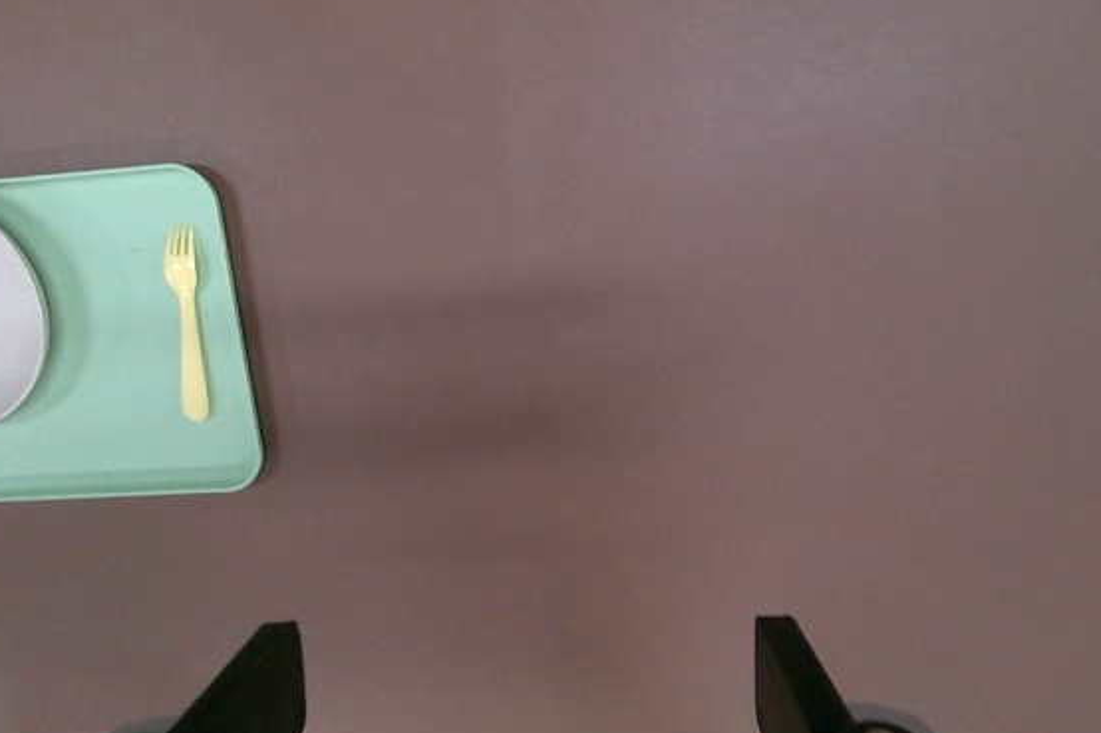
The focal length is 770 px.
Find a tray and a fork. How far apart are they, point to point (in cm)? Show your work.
Tray: at (102, 428), depth: about 63.7 cm
Fork: at (181, 249), depth: about 59.1 cm
Difference in the image plane: about 17.0 cm
Depth difference = 63.7 - 59.1 = 4.6 cm
Distance = sqrt(difference in the image plane^2 + depth difference^2) = sqrt(17.0^2 + 4.6^2) = 17.6 cm
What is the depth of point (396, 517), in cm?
63.6
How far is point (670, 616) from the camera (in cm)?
63.5
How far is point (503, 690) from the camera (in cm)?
66.7
